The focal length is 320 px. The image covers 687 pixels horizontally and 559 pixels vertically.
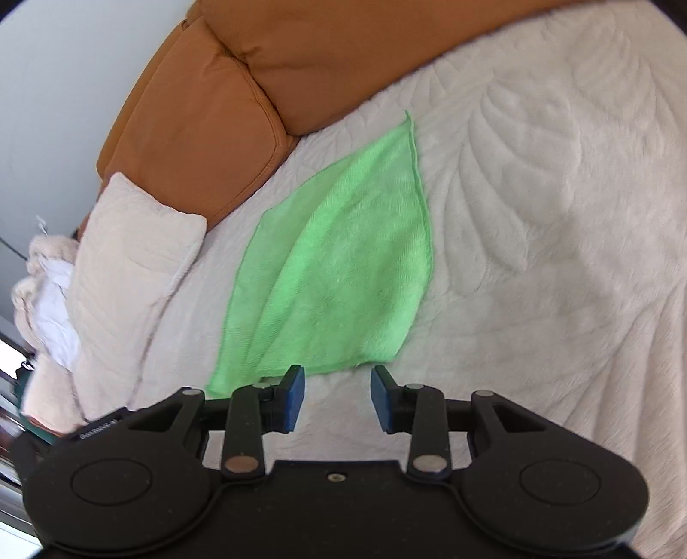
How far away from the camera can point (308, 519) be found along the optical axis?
0.143 ft

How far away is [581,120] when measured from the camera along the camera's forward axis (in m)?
0.144

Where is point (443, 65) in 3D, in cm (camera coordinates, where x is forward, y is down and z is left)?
(29.2, -27.5, -12.6)

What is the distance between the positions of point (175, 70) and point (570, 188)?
0.671 metres

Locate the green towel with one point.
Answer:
[338,275]

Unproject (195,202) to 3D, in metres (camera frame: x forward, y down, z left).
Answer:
(0.525, -0.172, 0.259)

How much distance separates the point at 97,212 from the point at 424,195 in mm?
670

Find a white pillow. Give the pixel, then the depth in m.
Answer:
[128,275], 0.473 m

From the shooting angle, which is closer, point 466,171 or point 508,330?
point 508,330

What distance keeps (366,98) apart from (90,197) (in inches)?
47.48

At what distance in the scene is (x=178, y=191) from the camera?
1.760 feet

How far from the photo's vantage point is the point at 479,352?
0.148 metres

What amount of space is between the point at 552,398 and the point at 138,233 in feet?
1.930

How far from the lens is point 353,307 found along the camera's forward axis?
219mm

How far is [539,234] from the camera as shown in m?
0.146

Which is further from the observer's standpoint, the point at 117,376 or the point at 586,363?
the point at 117,376

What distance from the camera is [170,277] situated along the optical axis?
0.492 m

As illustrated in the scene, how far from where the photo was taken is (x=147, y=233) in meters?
0.472

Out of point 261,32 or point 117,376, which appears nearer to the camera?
point 261,32
